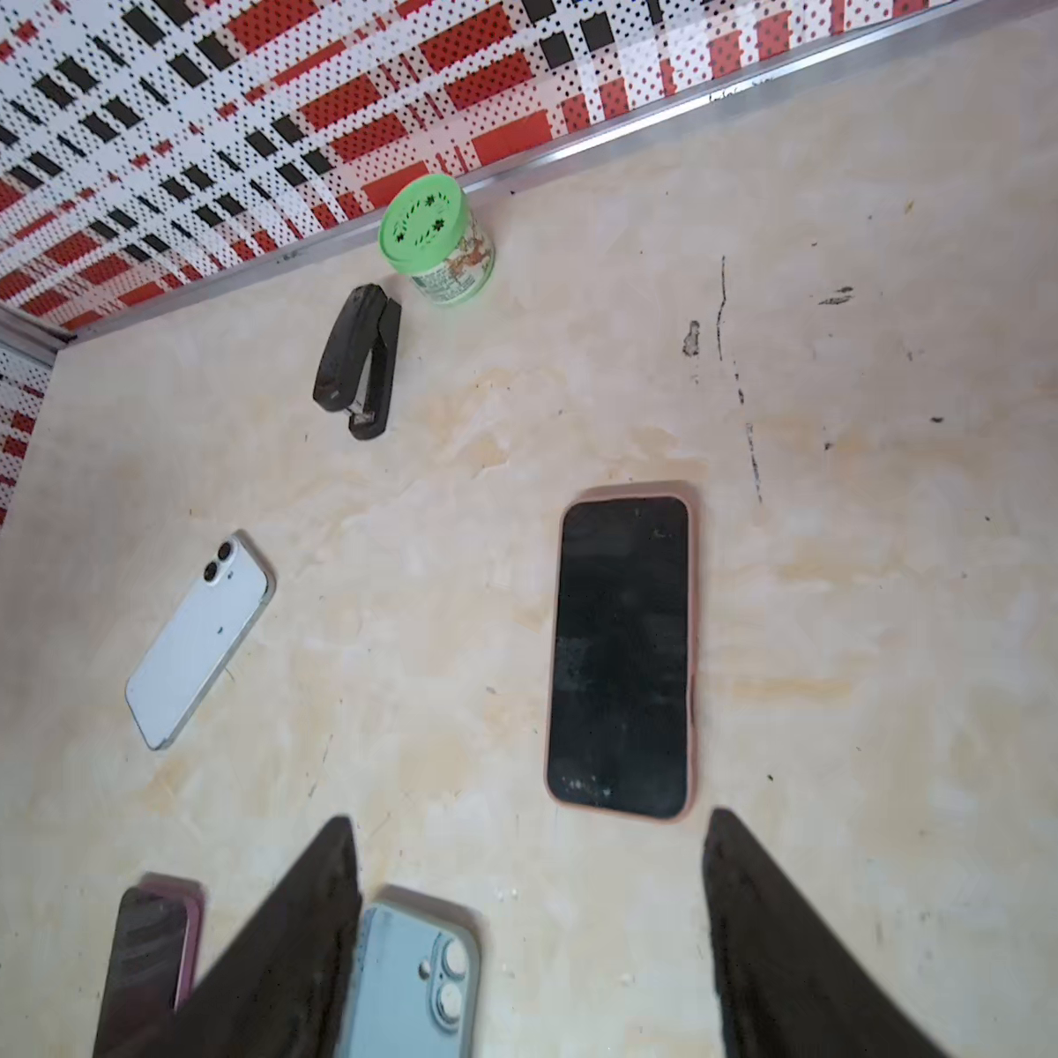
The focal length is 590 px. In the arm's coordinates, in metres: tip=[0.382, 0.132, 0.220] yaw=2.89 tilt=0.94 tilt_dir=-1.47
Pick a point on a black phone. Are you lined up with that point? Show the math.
Black phone: pixel (621, 703)
Where the gripper would land if lowered vertically: (715, 806)
Error right in the picture: about -0.037 m
Error up in the picture: about 0.044 m
Picture right, in the arm's axes = (cos(yaw), sin(yaw)) = (cos(2.89), sin(2.89)) = (-0.969, 0.249)
Picture up, in the arm's axes = (-sin(yaw), cos(yaw)) = (-0.249, -0.969)
Move = error right * picture right + error up * picture up = -0.037 * (-0.969, 0.249) + 0.044 * (-0.249, -0.969) = (0.025, -0.052) m
New position = tip + move = (0.382, 0.132) + (0.025, -0.052) = (0.407, 0.080) m
Distance to move = sqrt(0.025^2 + (-0.052)^2) = 0.058 m
Lined up (within 0.02 m)? 0.058 >= 0.02, so no
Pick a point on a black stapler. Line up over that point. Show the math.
Black stapler: pixel (356, 368)
Where the gripper would land if lowered vertically: (715, 806)
Error right in the picture: about -0.198 m
Error up in the picture: about 0.256 m
Picture right, in the arm's axes = (cos(yaw), sin(yaw)) = (cos(2.89), sin(2.89)) = (-0.969, 0.249)
Picture up, in the arm's axes = (-sin(yaw), cos(yaw)) = (-0.249, -0.969)
Move = error right * picture right + error up * picture up = -0.198 * (-0.969, 0.249) + 0.256 * (-0.249, -0.969) = (0.128, -0.297) m
New position = tip + move = (0.382, 0.132) + (0.128, -0.297) = (0.510, -0.165) m
Distance to move = sqrt(0.128^2 + (-0.297)^2) = 0.323 m
Lined up before the move (within 0.02 m)? 0.323 >= 0.02, so no
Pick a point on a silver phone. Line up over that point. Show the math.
Silver phone: pixel (215, 614)
Where the gripper would land if lowered vertically: (715, 806)
Error right in the picture: about -0.344 m
Error up in the picture: about 0.120 m
Picture right, in the arm's axes = (cos(yaw), sin(yaw)) = (cos(2.89), sin(2.89)) = (-0.969, 0.249)
Picture up, in the arm's axes = (-sin(yaw), cos(yaw)) = (-0.249, -0.969)
Move = error right * picture right + error up * picture up = -0.344 * (-0.969, 0.249) + 0.120 * (-0.249, -0.969) = (0.303, -0.202) m
New position = tip + move = (0.382, 0.132) + (0.303, -0.202) = (0.685, -0.070) m
Distance to move = sqrt(0.303^2 + (-0.202)^2) = 0.364 m
Lined up before the move (within 0.02 m)? 0.364 >= 0.02, so no
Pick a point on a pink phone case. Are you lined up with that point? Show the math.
Pink phone case: pixel (650, 490)
Where the gripper would land if lowered vertically: (715, 806)
Error right in the picture: about -0.015 m
Error up in the picture: about 0.149 m
Picture right, in the arm's axes = (cos(yaw), sin(yaw)) = (cos(2.89), sin(2.89)) = (-0.969, 0.249)
Picture up, in the arm's axes = (-sin(yaw), cos(yaw)) = (-0.249, -0.969)
Move = error right * picture right + error up * picture up = -0.015 * (-0.969, 0.249) + 0.149 * (-0.249, -0.969) = (-0.023, -0.148) m
New position = tip + move = (0.382, 0.132) + (-0.023, -0.148) = (0.359, -0.016) m
Distance to move = sqrt((-0.023)^2 + (-0.148)^2) = 0.150 m
Lined up (within 0.02 m)? 0.150 >= 0.02, so no
